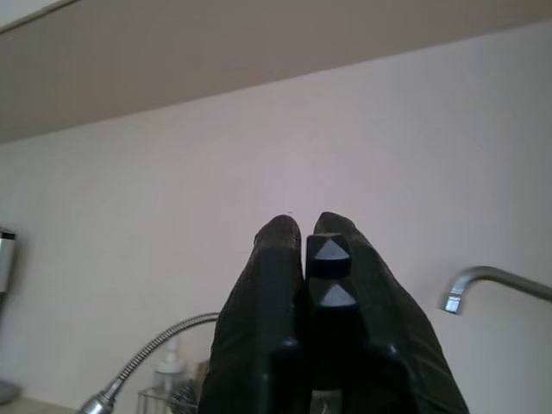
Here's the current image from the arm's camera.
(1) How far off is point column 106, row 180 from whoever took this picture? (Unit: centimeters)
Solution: 91.8 centimeters.
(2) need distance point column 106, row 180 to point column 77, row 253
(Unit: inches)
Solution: 7.8 inches.
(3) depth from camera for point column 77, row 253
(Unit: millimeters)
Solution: 890 millimeters.
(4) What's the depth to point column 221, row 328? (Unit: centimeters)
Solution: 6.9 centimeters.
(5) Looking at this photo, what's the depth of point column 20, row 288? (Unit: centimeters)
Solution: 94.4 centimeters.
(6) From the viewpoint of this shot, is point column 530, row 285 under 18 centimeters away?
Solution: No.
